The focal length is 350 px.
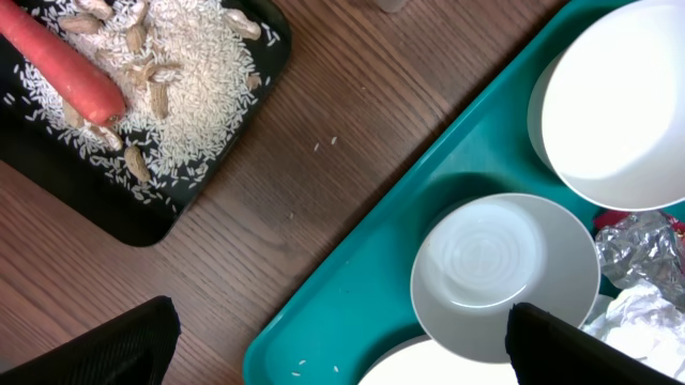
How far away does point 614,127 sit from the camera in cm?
23.1

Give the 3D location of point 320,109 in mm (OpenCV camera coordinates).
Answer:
(-17, -61, 252)

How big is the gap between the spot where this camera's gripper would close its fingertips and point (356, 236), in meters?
0.167

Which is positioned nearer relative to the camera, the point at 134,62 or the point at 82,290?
the point at 134,62

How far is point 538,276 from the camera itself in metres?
0.259

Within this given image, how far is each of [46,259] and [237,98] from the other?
21.7 centimetres

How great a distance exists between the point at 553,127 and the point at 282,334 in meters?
0.253

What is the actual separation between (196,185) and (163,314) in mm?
192

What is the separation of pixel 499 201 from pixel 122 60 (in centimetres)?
28.2

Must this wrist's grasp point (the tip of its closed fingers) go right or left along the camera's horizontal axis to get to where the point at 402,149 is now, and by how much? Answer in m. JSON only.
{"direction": "right", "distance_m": 0.044}

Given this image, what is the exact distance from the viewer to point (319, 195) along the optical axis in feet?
0.875

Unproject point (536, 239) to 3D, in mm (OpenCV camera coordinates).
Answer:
(143, 34, 256)

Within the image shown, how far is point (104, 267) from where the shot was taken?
0.289 m

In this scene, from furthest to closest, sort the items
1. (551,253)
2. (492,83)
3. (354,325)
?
(354,325) → (551,253) → (492,83)

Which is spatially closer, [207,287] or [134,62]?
[134,62]

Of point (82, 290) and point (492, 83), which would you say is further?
point (82, 290)

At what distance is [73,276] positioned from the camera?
0.292 m

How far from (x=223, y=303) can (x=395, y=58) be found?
0.237 m

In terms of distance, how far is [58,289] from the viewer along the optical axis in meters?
0.296

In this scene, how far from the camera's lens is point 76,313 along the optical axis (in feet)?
0.985

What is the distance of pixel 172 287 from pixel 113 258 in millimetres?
54

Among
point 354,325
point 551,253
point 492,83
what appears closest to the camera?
point 492,83

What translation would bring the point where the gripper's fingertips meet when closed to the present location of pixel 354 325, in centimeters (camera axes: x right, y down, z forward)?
(1.0, 7.5, 19.1)

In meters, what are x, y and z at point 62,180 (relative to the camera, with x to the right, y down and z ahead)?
(-0.211, -0.010, 0.258)

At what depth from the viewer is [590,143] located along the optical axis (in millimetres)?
234

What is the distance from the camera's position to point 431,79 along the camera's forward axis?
244 mm

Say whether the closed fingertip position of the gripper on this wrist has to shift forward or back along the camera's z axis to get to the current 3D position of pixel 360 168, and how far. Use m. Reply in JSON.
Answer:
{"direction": "forward", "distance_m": 0.165}
